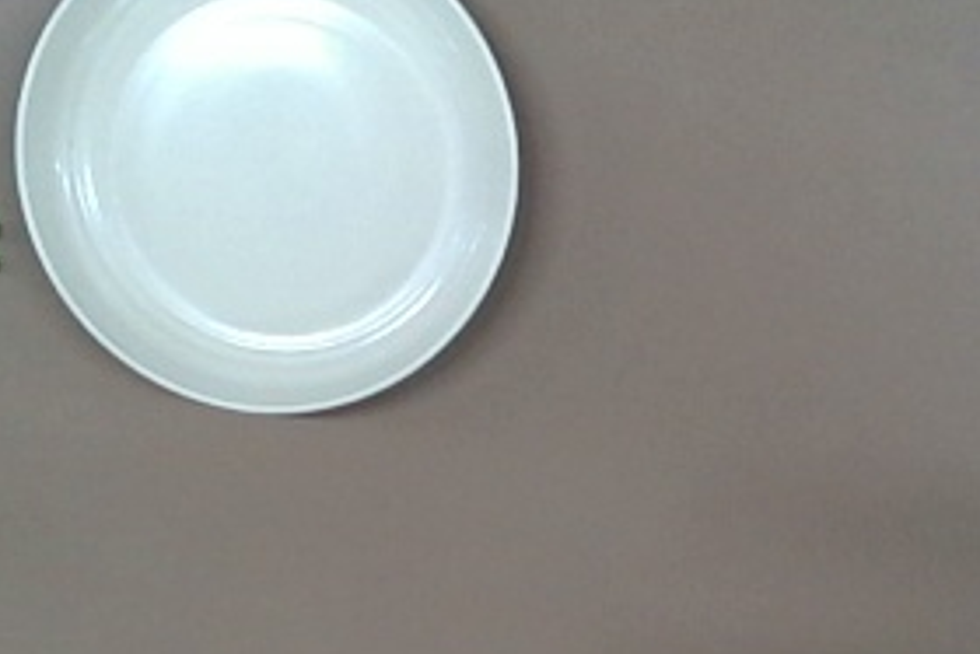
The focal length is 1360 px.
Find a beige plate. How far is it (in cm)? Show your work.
Pixel: (267, 162)
Edges: (36, 44), (499, 275)
Size in the image = √((499 − 36)² + (275 − 44)²) = 517 px
Real size ≈ 20.1 cm
Depth = focal length × real size ÷ size in the image = 1360 × 20.1 ÷ 517 = 52.9 cm
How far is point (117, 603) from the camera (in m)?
0.598
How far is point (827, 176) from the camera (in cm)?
55.8
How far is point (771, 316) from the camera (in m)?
0.571
